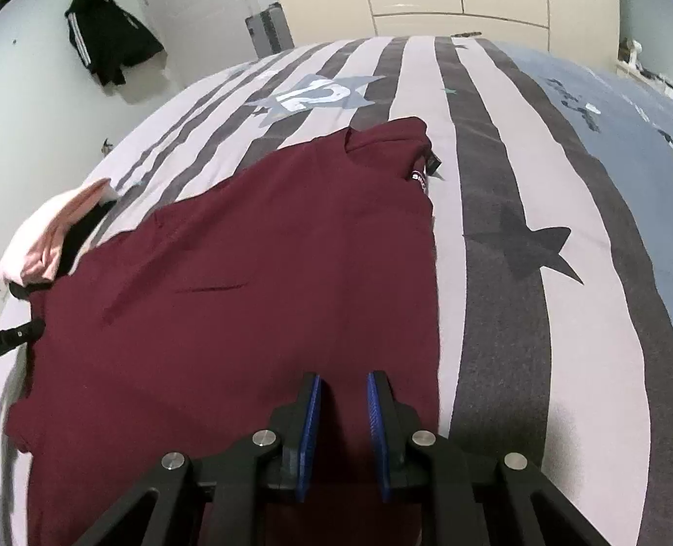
For the log: distance between the striped bed @ 499,306 and the spot at pixel 306,149? 18.0 centimeters
Check which of the spot at pixel 438,226 and the striped bed @ 499,306 is farther from the camera. The spot at pixel 438,226
camera to the spot at pixel 218,186 distance pls 25.2 centimeters
Give me the range from the camera to the spot at pixel 223,156. 30.3 centimeters
Which is the far one, the spot at pixel 369,412 or the spot at pixel 249,118? The spot at pixel 249,118
